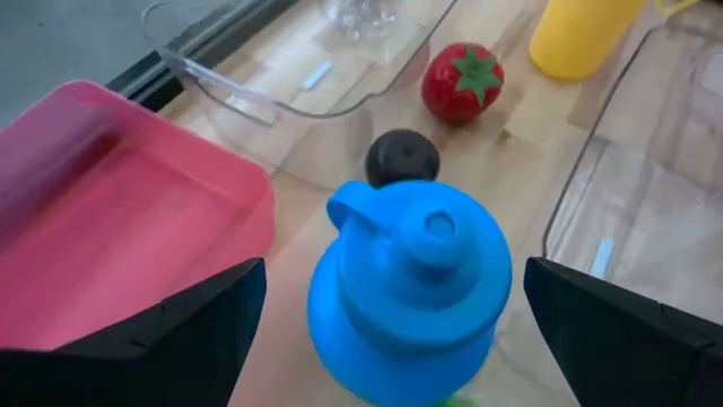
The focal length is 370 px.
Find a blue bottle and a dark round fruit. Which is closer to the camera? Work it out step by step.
Blue bottle: at (412, 278), depth: about 8.5 cm
Dark round fruit: at (402, 156), depth: about 26.5 cm
Depths: 8.5 < 26.5
Closer: blue bottle
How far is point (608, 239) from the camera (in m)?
0.292
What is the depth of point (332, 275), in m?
0.132
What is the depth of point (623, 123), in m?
0.347
